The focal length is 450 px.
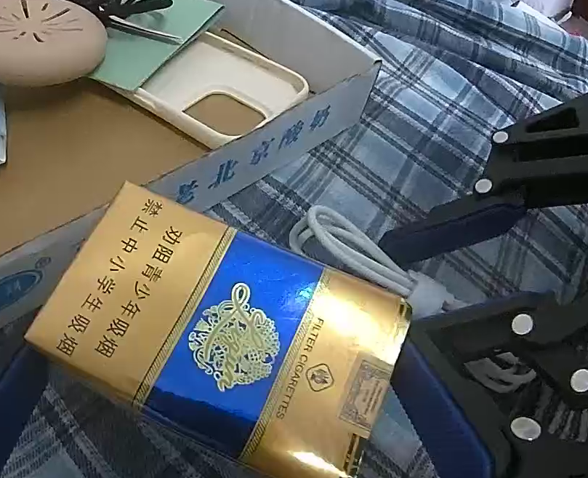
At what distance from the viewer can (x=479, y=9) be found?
12.45 inches

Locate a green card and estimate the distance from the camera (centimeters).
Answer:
(137,60), 20.3 centimeters

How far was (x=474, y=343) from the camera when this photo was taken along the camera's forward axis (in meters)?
0.13

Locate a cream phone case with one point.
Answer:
(220, 96)

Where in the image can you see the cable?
(351, 256)

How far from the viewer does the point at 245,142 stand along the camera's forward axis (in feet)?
0.51

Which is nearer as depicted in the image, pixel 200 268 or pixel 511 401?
pixel 200 268

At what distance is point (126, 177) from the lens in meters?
0.18

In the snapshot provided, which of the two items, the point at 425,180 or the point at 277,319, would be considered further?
the point at 425,180

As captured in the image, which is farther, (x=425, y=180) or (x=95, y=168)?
(x=425, y=180)

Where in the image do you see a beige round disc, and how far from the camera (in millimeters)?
[31, 41], 158 millimeters

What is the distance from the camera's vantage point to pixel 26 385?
88 millimetres

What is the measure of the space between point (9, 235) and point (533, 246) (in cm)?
24.2

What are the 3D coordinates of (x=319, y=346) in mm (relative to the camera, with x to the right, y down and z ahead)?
(7, 26, 106)

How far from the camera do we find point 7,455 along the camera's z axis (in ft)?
0.25

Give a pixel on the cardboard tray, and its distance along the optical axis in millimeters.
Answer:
[1, 226], 151 millimeters

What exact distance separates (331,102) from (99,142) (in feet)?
0.35

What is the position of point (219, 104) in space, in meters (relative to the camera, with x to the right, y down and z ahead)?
(-0.037, -0.069, 0.219)

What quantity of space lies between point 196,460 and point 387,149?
0.17m

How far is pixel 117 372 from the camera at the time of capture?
0.09 meters

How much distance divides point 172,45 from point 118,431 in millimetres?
187

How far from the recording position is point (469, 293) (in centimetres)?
18.3
